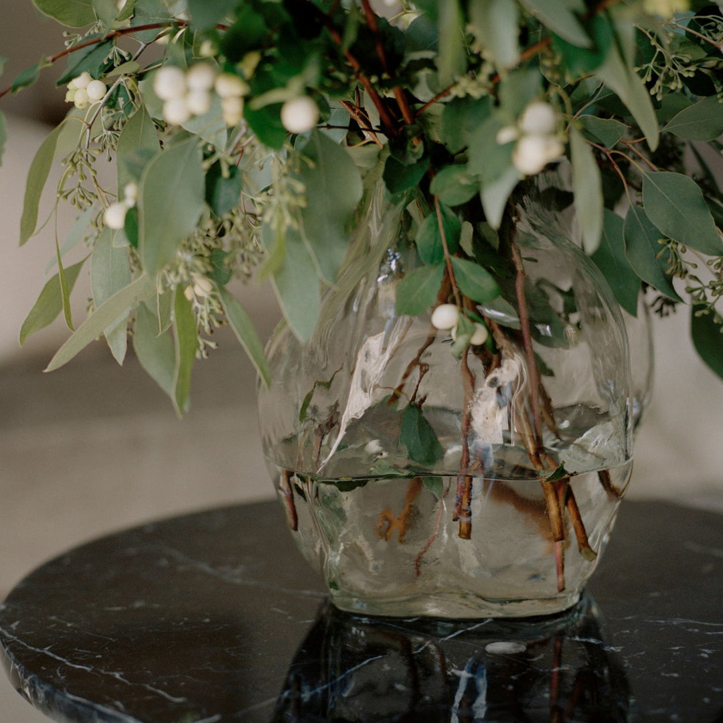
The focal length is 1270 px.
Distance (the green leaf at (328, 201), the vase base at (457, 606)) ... 0.218 metres
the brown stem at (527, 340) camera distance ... 0.552 metres
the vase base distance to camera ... 0.596 metres
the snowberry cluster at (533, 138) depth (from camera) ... 0.415 metres
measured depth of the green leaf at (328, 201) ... 0.481 metres
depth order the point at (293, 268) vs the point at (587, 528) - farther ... The point at (587, 528)
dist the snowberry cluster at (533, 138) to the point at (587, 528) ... 0.232 metres
